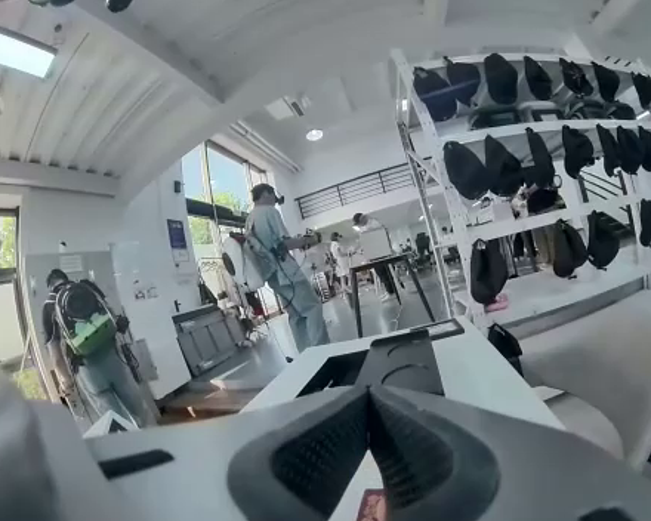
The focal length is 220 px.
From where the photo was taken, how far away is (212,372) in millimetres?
2350

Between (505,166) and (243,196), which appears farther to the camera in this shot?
(243,196)

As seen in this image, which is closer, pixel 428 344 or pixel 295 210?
pixel 428 344

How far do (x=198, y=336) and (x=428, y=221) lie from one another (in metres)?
2.766

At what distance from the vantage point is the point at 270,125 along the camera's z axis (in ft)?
16.243

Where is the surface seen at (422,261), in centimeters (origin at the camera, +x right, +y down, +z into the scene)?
(212.4, -0.1, 458.4)

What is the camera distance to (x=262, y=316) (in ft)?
13.232

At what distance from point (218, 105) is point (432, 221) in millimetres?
1964

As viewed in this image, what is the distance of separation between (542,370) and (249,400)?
6.333ft

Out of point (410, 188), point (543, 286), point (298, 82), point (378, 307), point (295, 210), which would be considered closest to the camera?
point (543, 286)

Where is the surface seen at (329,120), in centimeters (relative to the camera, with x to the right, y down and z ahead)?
(-1.3, -346.7, 511.9)

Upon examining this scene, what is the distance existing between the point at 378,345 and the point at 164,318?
2.595 metres

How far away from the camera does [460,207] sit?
76.0cm

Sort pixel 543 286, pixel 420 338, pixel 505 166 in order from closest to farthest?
pixel 420 338, pixel 505 166, pixel 543 286

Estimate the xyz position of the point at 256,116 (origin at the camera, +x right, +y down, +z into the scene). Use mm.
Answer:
(-1621, -3191, 4570)

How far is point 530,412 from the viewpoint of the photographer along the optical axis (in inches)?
6.92

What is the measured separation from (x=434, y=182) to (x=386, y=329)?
1.437m

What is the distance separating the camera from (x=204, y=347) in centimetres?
252.7

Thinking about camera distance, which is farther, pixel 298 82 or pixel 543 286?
pixel 298 82

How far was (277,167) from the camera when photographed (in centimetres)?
576.2

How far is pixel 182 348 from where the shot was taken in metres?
2.249

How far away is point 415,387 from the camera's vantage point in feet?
0.819

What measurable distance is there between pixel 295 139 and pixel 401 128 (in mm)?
4890
